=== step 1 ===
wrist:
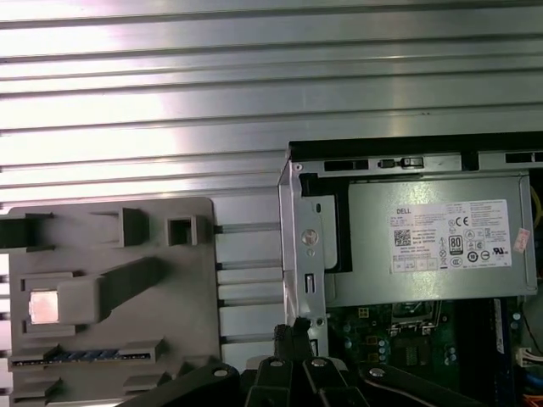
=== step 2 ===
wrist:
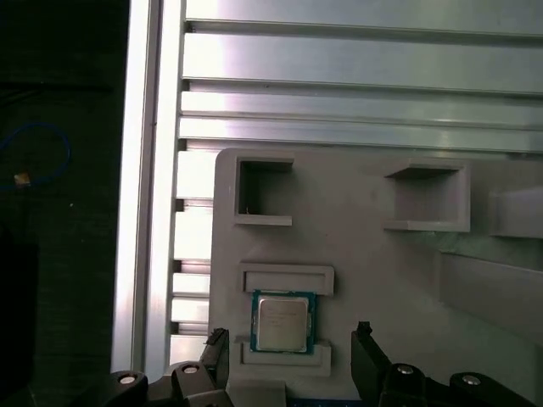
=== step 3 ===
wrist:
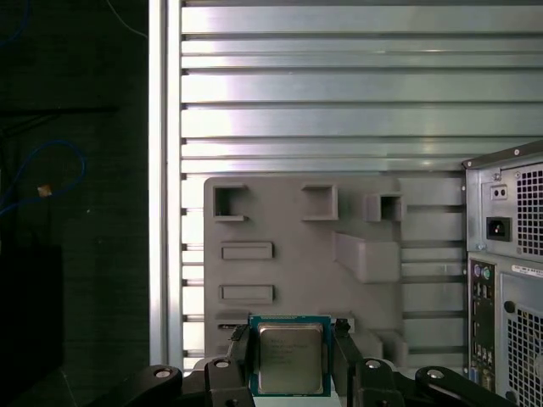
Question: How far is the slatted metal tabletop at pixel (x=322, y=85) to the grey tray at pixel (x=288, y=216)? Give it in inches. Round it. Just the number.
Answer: 6

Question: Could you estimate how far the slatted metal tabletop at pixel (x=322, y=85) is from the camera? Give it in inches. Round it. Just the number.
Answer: 15

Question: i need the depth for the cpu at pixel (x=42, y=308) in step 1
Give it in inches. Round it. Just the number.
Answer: 13

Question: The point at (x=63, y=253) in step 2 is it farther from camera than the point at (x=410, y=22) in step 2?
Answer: Yes.

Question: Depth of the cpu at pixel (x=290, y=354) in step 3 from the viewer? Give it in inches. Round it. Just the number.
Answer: 6

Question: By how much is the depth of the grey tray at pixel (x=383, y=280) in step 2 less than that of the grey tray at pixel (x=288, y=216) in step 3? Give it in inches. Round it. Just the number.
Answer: 6

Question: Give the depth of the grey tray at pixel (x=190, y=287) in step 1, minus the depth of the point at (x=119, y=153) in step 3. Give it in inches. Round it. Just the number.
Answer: -34

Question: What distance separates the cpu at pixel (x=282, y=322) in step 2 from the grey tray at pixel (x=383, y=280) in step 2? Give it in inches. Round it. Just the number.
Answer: 3

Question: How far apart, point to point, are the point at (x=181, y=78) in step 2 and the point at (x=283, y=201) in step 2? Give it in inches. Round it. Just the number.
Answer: 4

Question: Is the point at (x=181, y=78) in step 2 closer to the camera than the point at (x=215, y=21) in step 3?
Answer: Yes.

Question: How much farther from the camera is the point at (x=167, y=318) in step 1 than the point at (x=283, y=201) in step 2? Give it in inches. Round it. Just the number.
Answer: 6

